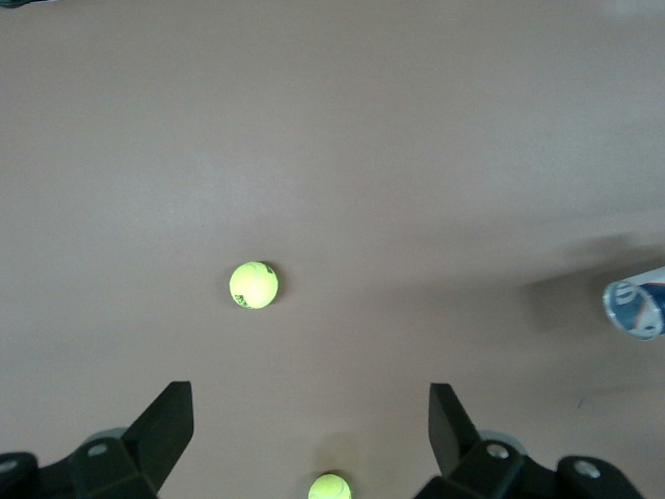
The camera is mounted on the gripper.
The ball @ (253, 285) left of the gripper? yep
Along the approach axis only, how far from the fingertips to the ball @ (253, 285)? Still 410 millimeters.
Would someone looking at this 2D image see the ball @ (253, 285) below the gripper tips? Nope.
